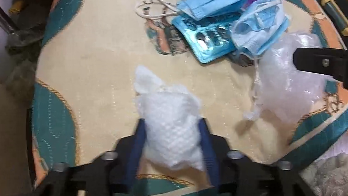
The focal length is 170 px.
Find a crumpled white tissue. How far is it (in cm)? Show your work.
Pixel: (167, 111)
Edges: (144, 120), (201, 116)
Size in the image = √((201 - 144)² + (120 - 116)²) = 57 px
True size ≈ 4.1 cm
Distance = focal length × true size / size in the image = 170 × 4.1 / 57 = 12.2 cm
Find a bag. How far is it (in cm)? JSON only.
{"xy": [288, 84], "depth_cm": 12.1}
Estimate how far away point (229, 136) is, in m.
0.14
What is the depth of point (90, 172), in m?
0.06
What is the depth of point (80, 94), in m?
0.16
